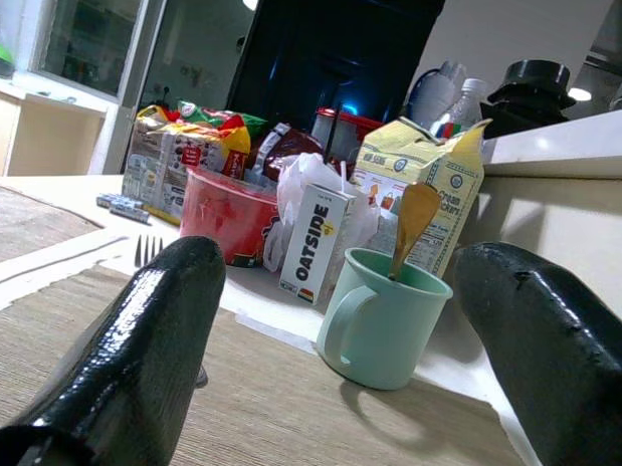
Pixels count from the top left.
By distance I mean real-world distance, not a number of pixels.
1. What distance separates the point at [13, 243] from the point at [354, 221]?
About 0.295 m.
2. What distance separates the point at [186, 243] from the point at [415, 253]?
About 0.373 m.
3. What distance separates the point at [357, 131] from the point at [546, 207]?
About 0.274 m.
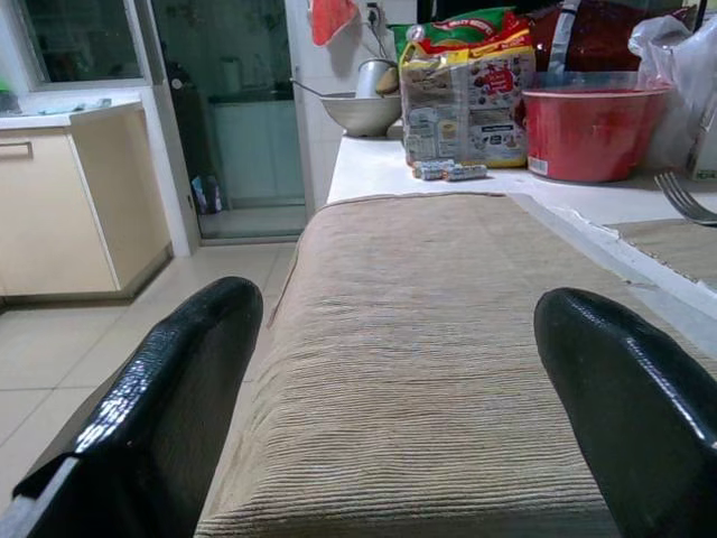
4. What distance separates the point at [344, 454] from the point at [519, 62]?
About 0.469 m.
5. What distance separates the point at [342, 232] from the point at [231, 466]?
About 0.211 m.
6. What distance separates the point at [567, 222] from the point at [449, 197]?
About 0.105 m.
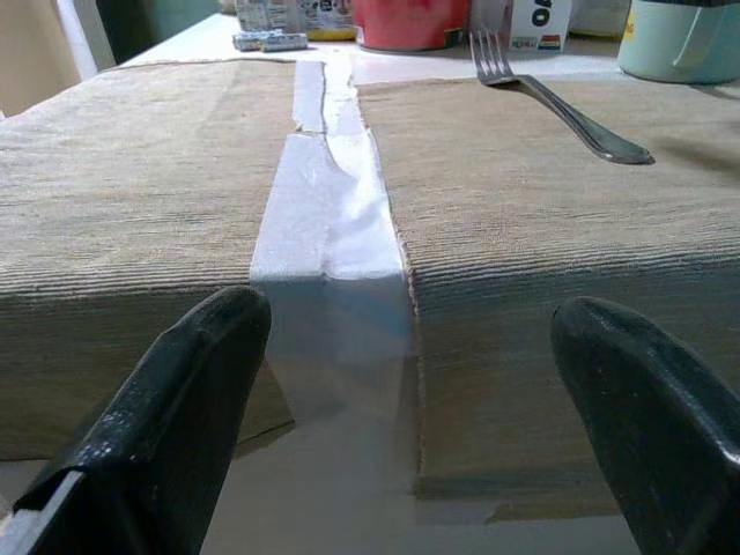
7. What distance separates the point at [47, 205] from the point at [375, 295]?
About 0.135 m.
8. What distance separates the point at [200, 433] from the point at [303, 404]?
About 0.110 m.
9. What distance separates the point at [272, 442] from the point at [126, 249]?
About 0.099 m.
